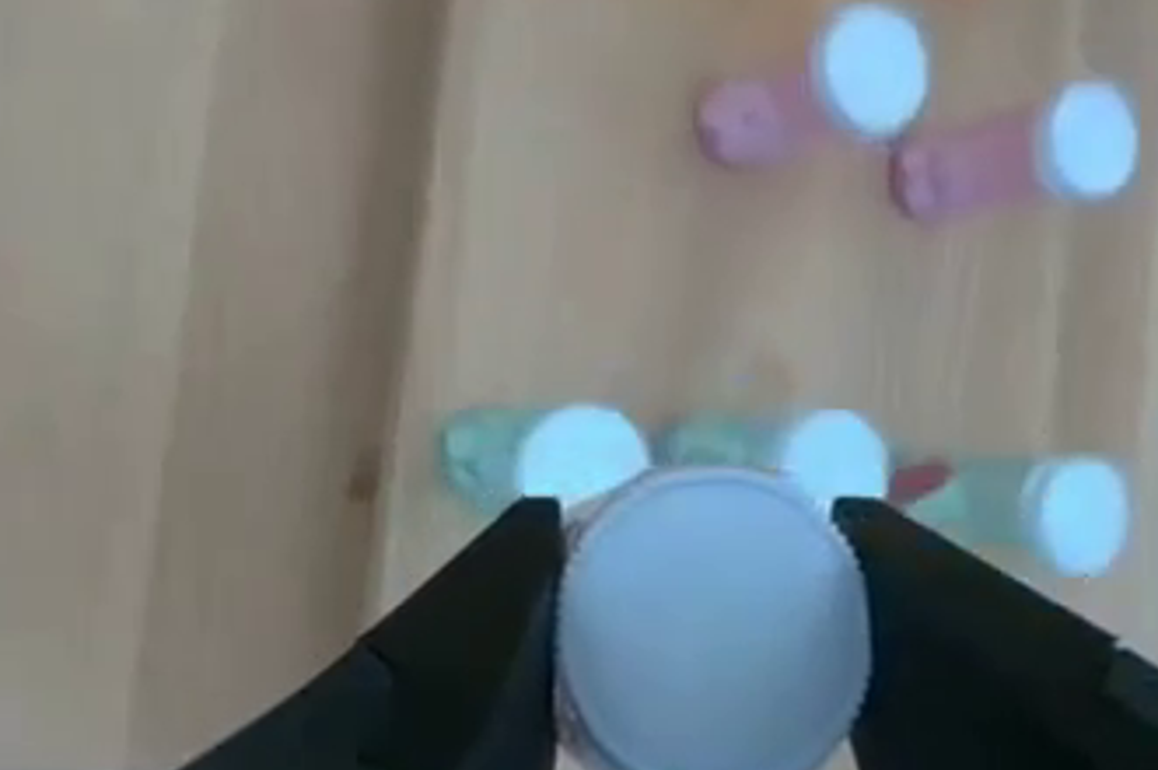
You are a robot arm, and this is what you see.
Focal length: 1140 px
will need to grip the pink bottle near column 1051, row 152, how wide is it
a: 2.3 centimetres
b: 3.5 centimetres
a: 2.3 centimetres
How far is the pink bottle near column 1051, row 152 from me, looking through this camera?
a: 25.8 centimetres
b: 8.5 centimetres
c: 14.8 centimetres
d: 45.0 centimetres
a: 25.8 centimetres
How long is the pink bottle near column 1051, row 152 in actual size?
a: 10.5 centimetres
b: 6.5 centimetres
b: 6.5 centimetres
